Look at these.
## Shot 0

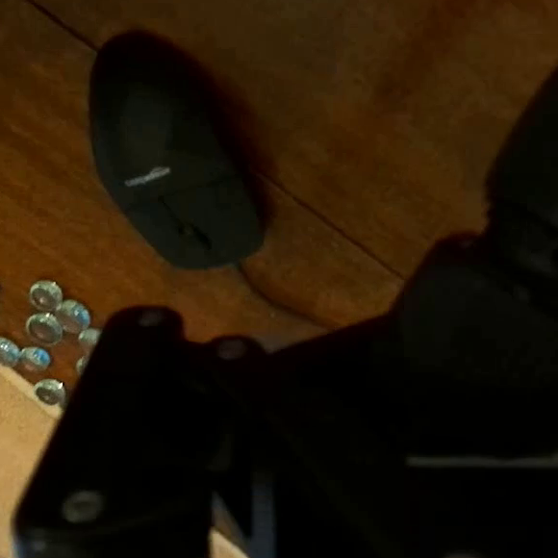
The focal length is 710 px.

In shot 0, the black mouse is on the left.
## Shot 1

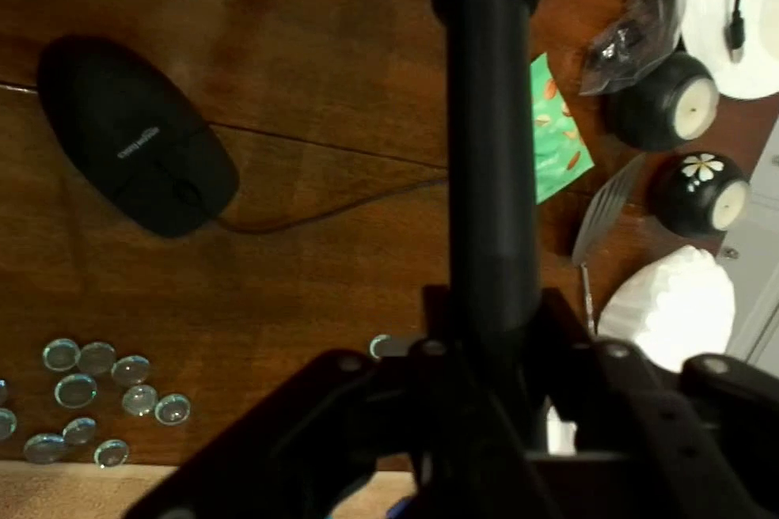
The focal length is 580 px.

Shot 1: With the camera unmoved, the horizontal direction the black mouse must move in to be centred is right.
